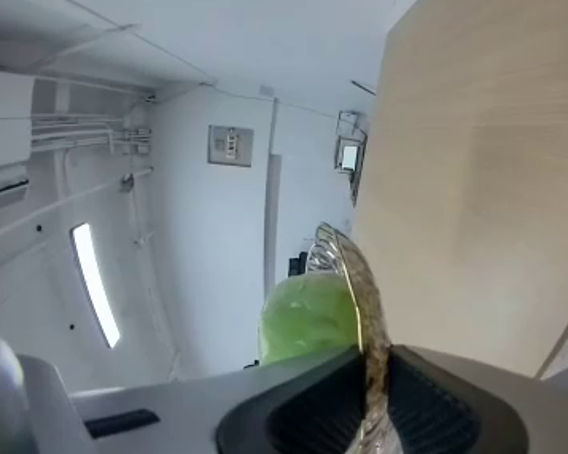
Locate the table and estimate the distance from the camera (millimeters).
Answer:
[514, 148], 192 millimeters

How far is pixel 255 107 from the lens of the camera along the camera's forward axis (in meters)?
2.733

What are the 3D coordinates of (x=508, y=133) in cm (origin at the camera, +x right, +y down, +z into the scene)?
(27.0, -12.9, 20.4)

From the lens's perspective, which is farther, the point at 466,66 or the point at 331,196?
the point at 331,196

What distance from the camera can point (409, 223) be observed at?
0.486 m

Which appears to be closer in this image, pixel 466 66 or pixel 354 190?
pixel 466 66

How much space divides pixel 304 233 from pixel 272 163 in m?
0.980

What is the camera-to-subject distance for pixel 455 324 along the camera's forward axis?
28.1 cm

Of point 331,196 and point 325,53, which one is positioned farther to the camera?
point 331,196

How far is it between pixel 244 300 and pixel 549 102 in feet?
12.480

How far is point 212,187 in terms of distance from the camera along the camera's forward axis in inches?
121.71

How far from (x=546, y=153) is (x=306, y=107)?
2.842 m

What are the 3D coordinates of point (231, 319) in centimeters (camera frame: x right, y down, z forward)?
(-86.4, 140.3, 377.3)

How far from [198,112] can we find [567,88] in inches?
126.30

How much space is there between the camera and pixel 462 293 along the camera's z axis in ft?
0.907

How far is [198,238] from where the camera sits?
3.333m

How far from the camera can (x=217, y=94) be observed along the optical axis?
8.898ft

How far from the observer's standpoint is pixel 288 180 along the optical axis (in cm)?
300.2

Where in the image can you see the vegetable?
(299, 316)
